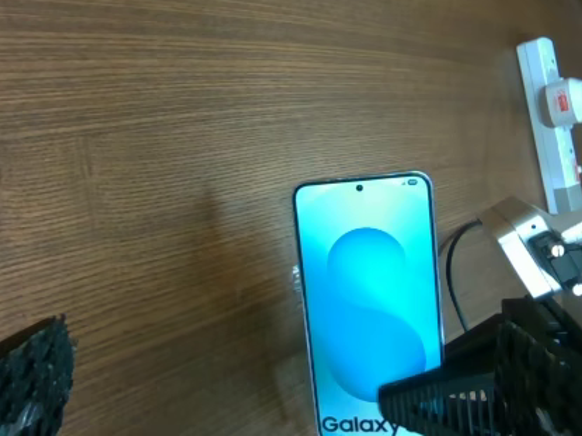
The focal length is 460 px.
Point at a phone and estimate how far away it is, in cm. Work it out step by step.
Position in the image: (365, 218)
Endpoints: (305, 312), (439, 301)
Size in the image = √((439 − 305)² + (312 − 301)²) = 134 px
Actual size ≈ 6.1 cm
Depth = focal length × actual size / size in the image = 460 × 6.1 / 134 = 20.9 cm
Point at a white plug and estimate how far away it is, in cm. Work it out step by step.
Position in the image: (570, 100)
Endpoints: (567, 79), (575, 122)
Size in the image = √((575 − 567)² + (122 − 79)²) = 44 px
Actual size ≈ 4.6 cm
Depth = focal length × actual size / size in the image = 460 × 4.6 / 44 = 48.1 cm
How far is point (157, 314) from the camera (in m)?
0.22
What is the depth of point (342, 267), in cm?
20.1
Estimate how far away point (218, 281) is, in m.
0.24
